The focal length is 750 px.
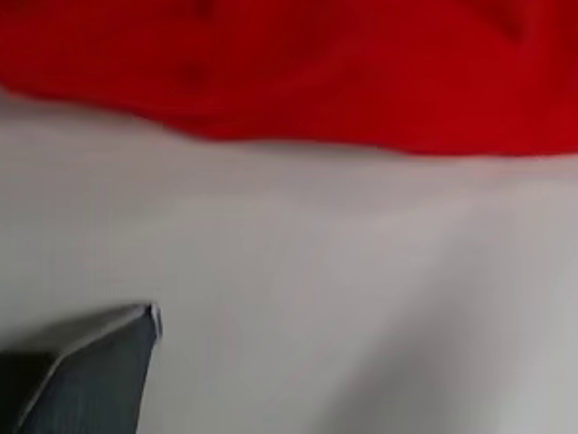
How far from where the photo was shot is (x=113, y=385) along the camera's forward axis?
8.6cm

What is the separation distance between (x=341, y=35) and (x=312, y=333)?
47 millimetres

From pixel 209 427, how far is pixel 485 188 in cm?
7.3

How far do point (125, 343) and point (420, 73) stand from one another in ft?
0.229

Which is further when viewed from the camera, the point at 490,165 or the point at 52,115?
the point at 490,165

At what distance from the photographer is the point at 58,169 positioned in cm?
10.2

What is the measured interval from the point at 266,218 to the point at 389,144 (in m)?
0.026

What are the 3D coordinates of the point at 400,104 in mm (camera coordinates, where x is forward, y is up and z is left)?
(127, 19, -19)

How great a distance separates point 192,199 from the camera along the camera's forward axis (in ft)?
0.367

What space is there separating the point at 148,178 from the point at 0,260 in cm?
2.3

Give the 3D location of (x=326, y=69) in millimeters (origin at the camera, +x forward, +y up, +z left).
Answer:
(118, 23, -6)

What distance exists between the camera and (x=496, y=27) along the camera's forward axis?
145 millimetres

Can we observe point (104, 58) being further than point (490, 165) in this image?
No

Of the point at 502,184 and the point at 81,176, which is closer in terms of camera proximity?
the point at 81,176

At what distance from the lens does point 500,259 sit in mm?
142

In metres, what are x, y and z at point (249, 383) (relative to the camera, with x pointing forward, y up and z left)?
(0.106, -0.024, 0.005)

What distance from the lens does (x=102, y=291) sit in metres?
0.100

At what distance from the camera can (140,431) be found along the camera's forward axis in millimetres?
97

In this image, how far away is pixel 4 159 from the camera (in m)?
0.099

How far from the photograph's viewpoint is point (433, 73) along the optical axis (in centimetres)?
13.2
